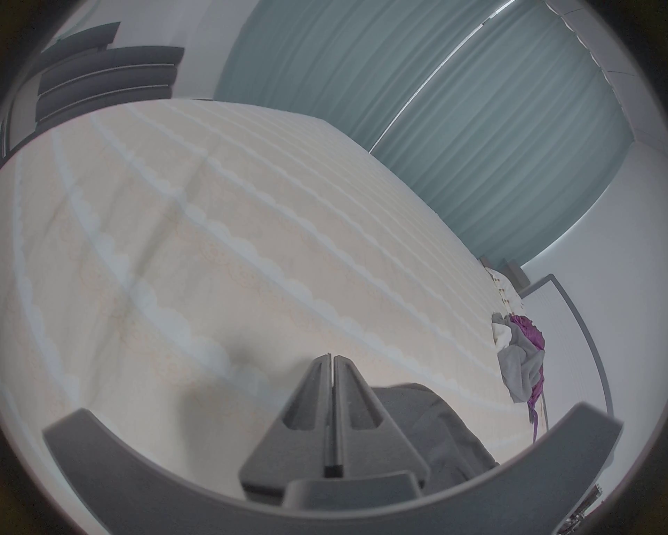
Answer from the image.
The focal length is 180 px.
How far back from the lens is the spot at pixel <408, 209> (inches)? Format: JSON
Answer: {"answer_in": 22.4}
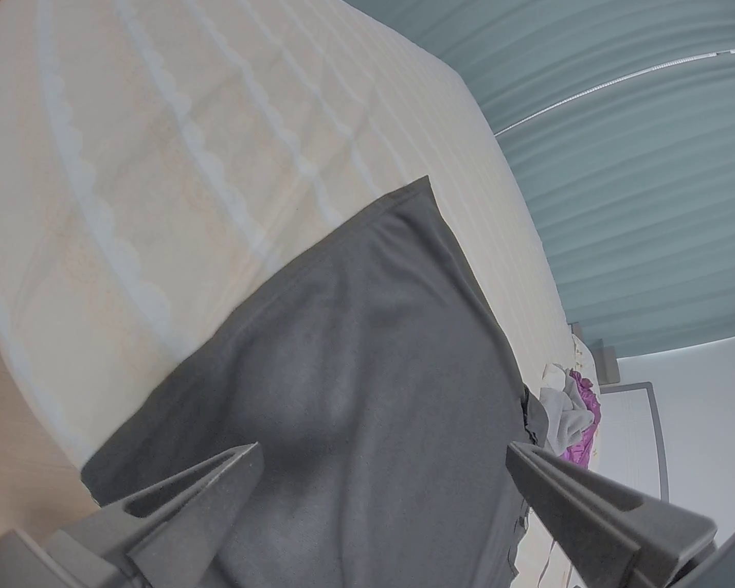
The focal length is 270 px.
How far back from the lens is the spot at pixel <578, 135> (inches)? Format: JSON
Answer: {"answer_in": 40.8}
